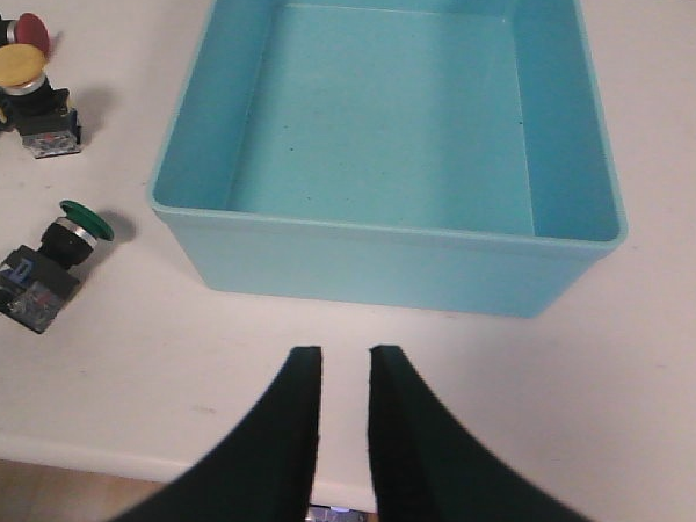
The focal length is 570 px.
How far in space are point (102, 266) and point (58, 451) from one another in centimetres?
12.1

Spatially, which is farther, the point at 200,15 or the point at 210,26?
the point at 200,15

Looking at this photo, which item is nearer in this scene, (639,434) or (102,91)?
(639,434)

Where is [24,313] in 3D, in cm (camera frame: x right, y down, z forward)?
(-19.8, 3.2, 35.3)

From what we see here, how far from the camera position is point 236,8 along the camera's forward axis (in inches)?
16.18

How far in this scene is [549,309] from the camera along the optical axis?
1.264 feet

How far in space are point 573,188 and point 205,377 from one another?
9.93 inches

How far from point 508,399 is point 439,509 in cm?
31.2

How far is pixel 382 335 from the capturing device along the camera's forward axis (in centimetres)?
37.7

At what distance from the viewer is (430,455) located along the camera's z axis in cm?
7.5

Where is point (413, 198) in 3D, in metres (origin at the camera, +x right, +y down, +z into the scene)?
(0.048, -0.046, 0.421)

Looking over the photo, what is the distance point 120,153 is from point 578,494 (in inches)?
15.31

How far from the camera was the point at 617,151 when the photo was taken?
0.450 meters

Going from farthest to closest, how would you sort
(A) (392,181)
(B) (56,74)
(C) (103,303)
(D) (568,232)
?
(B) (56,74) → (A) (392,181) → (C) (103,303) → (D) (568,232)

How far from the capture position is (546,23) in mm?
422

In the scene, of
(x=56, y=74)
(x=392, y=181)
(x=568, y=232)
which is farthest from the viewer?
(x=56, y=74)

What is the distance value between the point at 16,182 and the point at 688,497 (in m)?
0.486

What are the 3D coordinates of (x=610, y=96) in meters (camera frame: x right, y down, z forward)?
(0.218, -0.136, 0.478)

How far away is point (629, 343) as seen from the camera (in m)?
0.374

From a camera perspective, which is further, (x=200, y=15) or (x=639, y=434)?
(x=200, y=15)

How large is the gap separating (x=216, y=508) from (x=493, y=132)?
430mm

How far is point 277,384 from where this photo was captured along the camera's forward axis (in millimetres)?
95

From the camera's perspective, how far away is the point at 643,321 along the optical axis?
38.2cm
